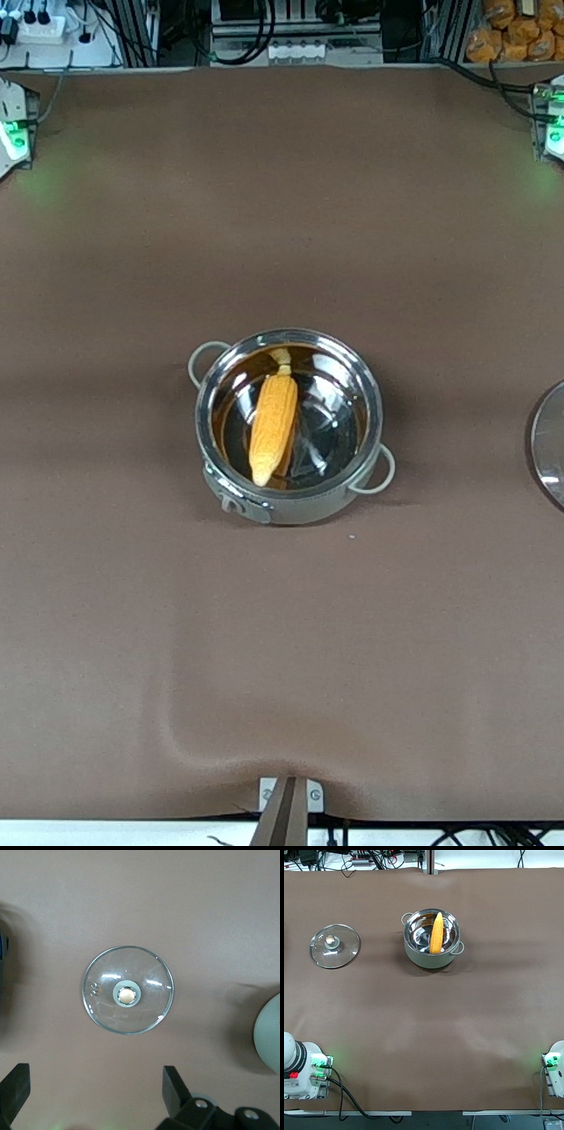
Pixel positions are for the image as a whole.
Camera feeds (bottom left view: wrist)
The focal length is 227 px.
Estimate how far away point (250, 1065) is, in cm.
62.3
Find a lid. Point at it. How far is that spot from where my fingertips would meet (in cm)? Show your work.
Where the fingertips would meet: pixel (96, 1077), depth ≈ 16.4 cm
Lid: pixel (149, 1007), depth ≈ 61.0 cm
Forward = object depth - fingertip depth = 61.0 - 16.4 = 44.6 cm
Right of the fingertips ≈ 11.5 cm
Down from the fingertips ≈ -2.1 cm
Total distance = √(forward² + right² + down²) = √(44.6² + 11.5² + (-2.1)²) = 46.1 cm
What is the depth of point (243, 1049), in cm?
61.6
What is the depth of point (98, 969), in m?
0.60
